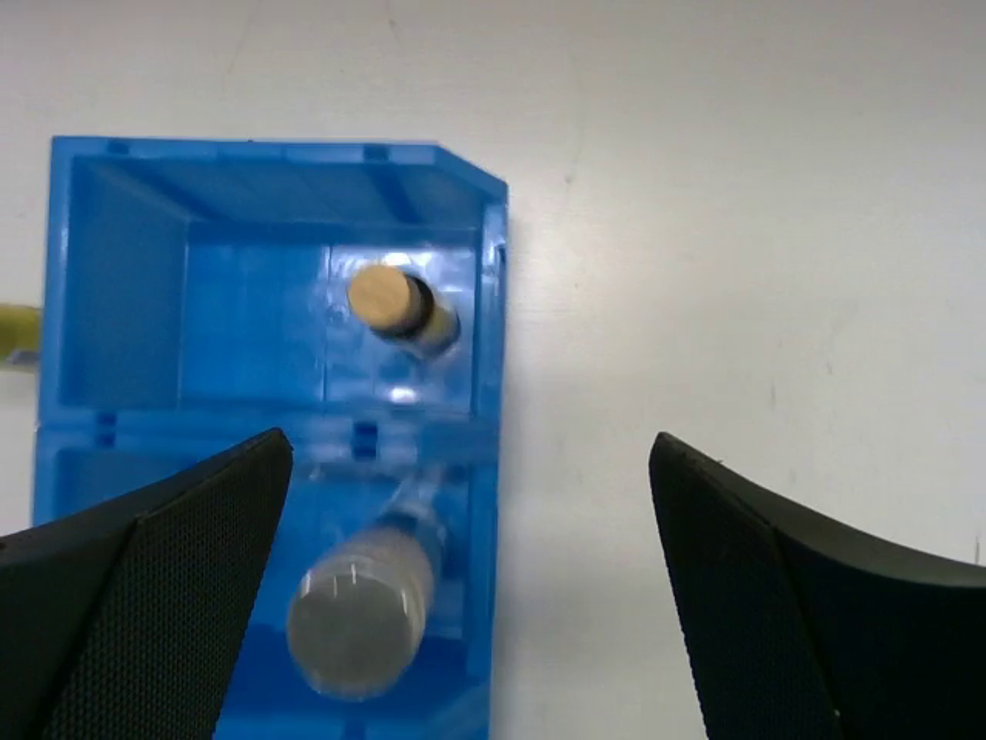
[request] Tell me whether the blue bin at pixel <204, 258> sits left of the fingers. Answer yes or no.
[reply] Yes.
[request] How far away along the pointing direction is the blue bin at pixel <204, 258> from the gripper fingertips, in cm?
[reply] Approx. 24 cm.
